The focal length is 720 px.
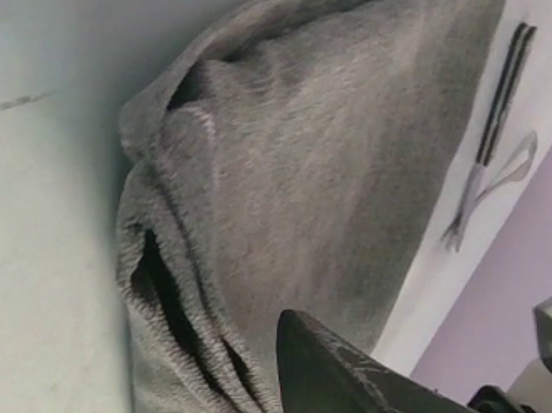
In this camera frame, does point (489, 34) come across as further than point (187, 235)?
Yes

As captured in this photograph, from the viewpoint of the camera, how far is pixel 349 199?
30.3cm

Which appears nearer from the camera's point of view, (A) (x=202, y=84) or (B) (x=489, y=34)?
(A) (x=202, y=84)

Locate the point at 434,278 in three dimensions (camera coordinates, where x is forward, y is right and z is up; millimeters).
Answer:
(631, 127, -61)

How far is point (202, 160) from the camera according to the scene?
0.155 m

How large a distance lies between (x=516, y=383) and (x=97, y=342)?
196 mm

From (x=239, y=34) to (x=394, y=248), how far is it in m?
0.205

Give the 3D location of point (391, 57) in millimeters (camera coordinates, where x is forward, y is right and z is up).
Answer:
(244, 35, 48)

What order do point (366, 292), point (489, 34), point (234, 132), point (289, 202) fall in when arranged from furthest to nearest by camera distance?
point (366, 292) → point (489, 34) → point (289, 202) → point (234, 132)

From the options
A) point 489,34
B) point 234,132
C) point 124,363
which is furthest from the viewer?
point 489,34

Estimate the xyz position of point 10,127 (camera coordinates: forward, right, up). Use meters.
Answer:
(0.136, -0.053, 0.016)

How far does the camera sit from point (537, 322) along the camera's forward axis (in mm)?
304

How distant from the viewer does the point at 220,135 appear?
17.8cm

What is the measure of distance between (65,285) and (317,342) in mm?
83

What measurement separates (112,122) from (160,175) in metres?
0.021

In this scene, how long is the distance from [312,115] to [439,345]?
26.84 inches

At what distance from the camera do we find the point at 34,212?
0.507 ft

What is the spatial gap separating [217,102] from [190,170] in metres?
0.023

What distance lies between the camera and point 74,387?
0.209 metres

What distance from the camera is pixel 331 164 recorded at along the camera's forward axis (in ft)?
0.874

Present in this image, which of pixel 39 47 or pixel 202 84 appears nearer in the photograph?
pixel 39 47

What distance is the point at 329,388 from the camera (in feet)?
0.364

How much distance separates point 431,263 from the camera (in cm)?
58.4
